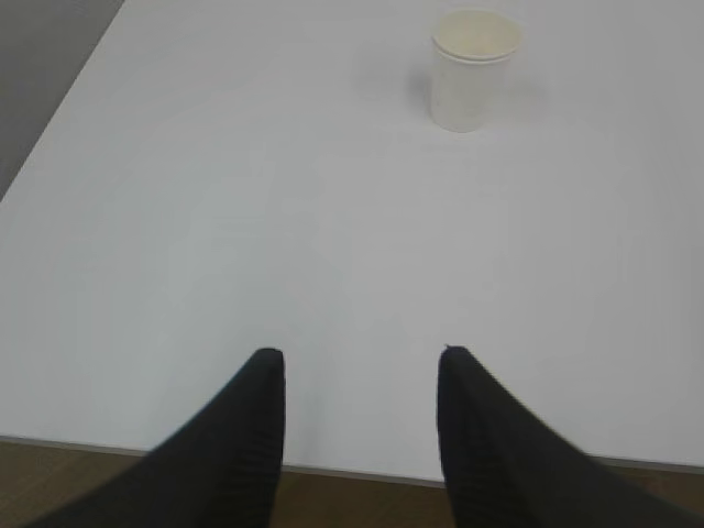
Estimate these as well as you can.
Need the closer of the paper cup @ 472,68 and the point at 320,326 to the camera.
point at 320,326
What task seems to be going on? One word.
Grasping
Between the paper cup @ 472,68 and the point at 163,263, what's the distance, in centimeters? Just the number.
28.9
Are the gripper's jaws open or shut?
The gripper's jaws are open.
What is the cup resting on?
The cup is on a white tabletop.
